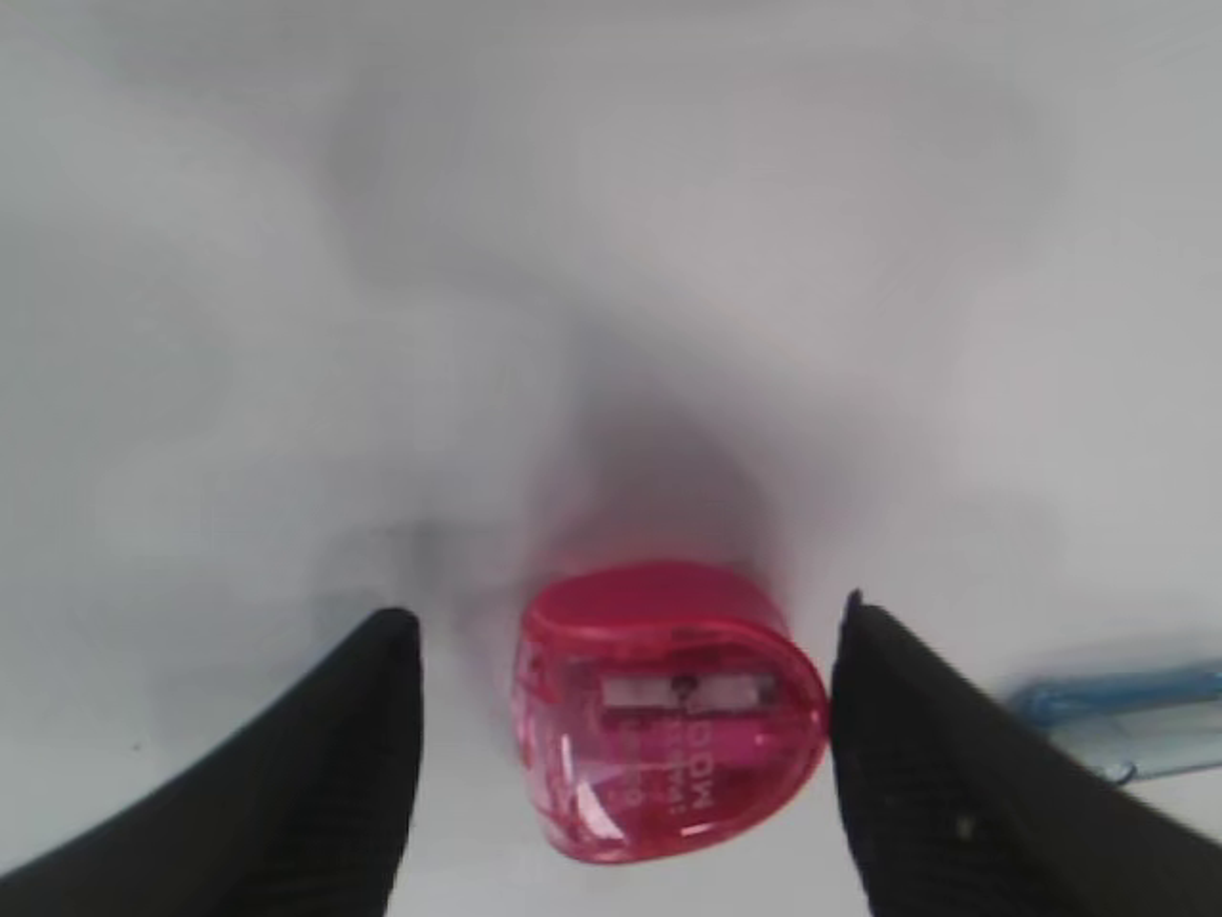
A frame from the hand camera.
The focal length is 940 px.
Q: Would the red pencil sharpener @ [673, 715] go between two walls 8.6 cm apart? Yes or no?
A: Yes
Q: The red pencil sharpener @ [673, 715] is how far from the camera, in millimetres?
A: Approx. 118 mm
